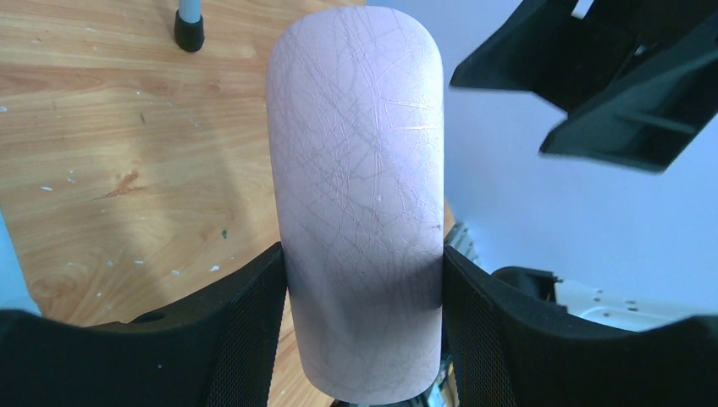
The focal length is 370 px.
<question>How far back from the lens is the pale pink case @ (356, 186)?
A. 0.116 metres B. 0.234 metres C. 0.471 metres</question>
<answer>A</answer>
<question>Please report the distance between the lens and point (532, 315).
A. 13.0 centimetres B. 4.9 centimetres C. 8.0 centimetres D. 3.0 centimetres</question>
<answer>C</answer>
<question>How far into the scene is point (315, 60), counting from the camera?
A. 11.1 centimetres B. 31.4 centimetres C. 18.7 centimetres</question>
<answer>A</answer>
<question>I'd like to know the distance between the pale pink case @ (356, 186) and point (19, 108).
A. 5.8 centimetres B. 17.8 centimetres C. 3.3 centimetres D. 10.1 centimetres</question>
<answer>B</answer>
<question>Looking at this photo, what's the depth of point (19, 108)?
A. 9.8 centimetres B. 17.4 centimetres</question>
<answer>B</answer>
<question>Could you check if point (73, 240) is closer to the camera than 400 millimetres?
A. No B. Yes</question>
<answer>B</answer>
